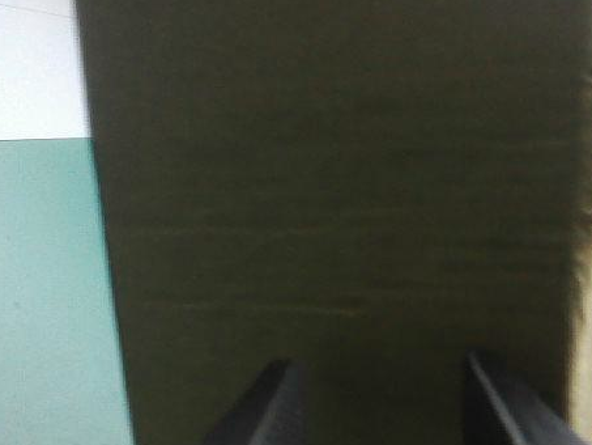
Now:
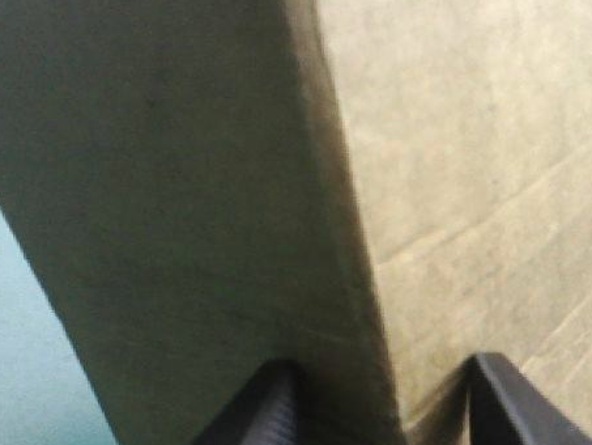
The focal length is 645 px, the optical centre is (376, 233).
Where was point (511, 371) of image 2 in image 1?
on the gripper
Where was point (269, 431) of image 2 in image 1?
on the gripper
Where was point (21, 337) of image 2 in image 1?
out of view
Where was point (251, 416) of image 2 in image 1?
on the gripper
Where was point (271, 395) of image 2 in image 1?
on the gripper
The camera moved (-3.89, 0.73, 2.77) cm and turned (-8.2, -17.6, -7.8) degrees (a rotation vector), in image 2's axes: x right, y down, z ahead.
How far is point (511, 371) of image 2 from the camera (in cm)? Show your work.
Match in image 1: it moves with the camera, so can't triangulate
Depth by eye ≈ 10.8 cm
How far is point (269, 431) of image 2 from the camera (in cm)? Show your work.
Match in image 1: it moves with the camera, so can't triangulate
Depth by eye ≈ 9.4 cm
